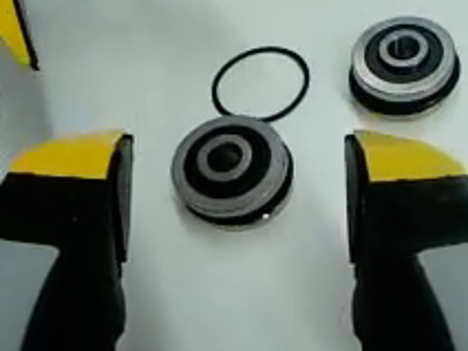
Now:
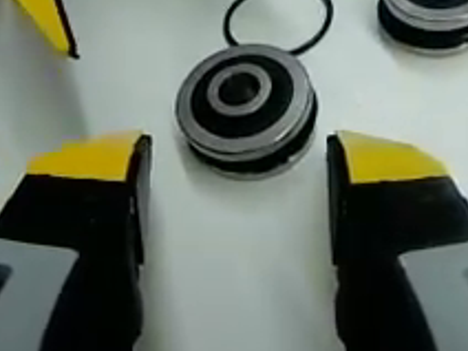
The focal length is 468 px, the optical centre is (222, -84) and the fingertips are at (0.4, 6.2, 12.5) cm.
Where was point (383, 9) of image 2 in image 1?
[353, 81]
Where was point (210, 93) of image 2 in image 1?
[200, 160]
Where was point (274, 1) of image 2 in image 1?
[256, 67]
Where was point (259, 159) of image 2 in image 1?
[245, 215]
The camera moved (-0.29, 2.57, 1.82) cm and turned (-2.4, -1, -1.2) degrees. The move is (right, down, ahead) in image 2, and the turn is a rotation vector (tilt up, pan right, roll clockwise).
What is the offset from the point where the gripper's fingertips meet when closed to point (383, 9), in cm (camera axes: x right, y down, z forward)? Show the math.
Match in image 1: (353, 81)
Lens distortion: too large to triangulate
Depth ~ 15.8 cm
Right of the camera ~ 5.7 cm
Down from the camera ~ 3.3 cm
Offset = (right, down, depth) - fingertips = (5.7, 3.3, 15.8) - (0.4, 6.2, 12.5) = (5.3, -2.9, 3.3) cm
Between the fingers? no
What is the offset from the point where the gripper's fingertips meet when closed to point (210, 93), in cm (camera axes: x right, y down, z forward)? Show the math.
Match in image 1: (200, 160)
Lens distortion: too large to triangulate
Depth ~ 13.3 cm
Right of the camera ~ -0.4 cm
Down from the camera ~ 5.3 cm
Offset = (right, down, depth) - fingertips = (-0.4, 5.3, 13.3) - (0.4, 6.2, 12.5) = (-0.8, -0.9, 0.8) cm
Between the fingers? maybe
